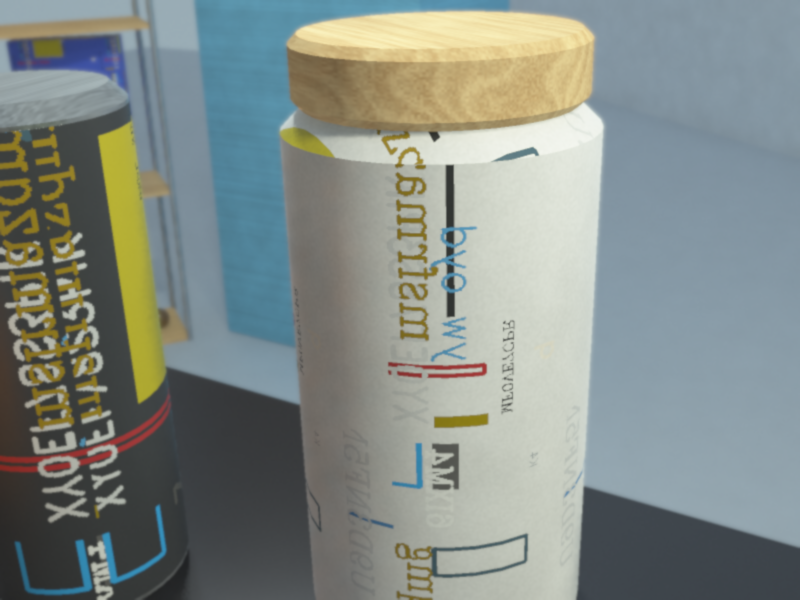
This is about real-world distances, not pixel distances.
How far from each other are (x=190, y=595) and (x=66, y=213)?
11.1 cm

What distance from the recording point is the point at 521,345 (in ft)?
0.631

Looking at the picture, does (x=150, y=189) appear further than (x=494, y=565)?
Yes

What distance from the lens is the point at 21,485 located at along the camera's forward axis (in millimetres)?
228

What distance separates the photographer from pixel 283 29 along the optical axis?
166.8 centimetres

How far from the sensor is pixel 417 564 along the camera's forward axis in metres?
0.210

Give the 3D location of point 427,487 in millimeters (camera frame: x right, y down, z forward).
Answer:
(6, 40, 202)

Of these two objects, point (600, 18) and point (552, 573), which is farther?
point (600, 18)

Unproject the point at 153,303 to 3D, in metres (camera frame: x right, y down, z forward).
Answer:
(-0.062, 0.001, 0.239)

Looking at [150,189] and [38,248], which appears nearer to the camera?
[38,248]

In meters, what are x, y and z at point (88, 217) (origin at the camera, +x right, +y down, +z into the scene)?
(-0.069, -0.018, 0.211)

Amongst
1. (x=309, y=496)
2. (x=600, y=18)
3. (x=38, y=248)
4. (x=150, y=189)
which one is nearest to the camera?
(x=38, y=248)

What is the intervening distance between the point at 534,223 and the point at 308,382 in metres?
0.064

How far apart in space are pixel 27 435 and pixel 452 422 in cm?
10.1

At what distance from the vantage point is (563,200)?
7.33 inches

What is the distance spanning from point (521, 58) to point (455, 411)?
0.071m

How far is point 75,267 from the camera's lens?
0.212 m

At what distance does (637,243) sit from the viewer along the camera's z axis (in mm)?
2443

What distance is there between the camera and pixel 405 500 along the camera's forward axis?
0.204 metres

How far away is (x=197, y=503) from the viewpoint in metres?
0.296

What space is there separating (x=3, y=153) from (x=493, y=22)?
0.106 meters

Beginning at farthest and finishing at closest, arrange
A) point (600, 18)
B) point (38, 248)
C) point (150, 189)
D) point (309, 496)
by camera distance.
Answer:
point (600, 18) > point (150, 189) > point (309, 496) > point (38, 248)

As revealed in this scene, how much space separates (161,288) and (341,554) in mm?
2097
